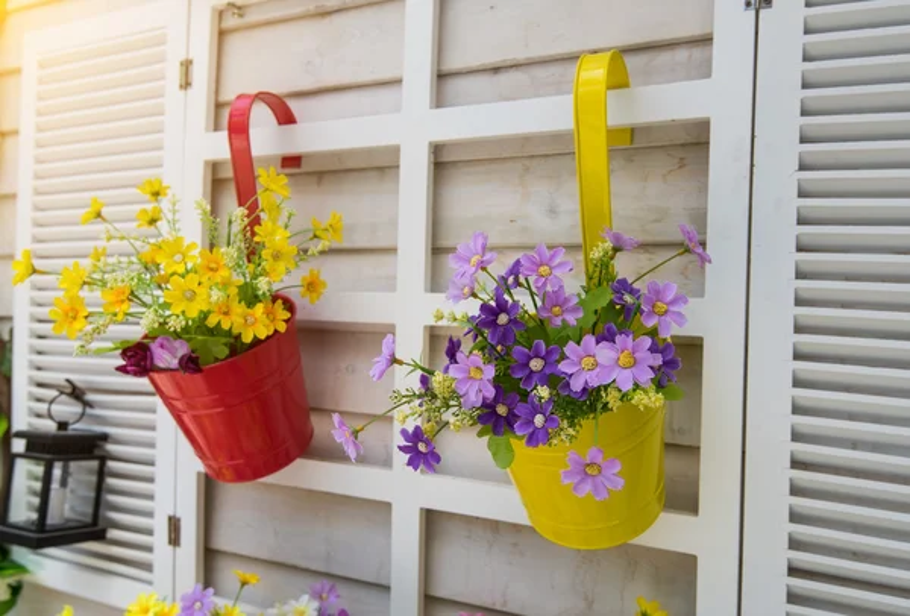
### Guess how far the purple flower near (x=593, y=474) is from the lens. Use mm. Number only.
610

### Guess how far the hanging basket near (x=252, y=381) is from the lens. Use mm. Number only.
759

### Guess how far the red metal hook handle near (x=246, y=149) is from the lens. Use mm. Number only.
819

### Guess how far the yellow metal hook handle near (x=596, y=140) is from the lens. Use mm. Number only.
672

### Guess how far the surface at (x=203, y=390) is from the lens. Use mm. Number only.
748

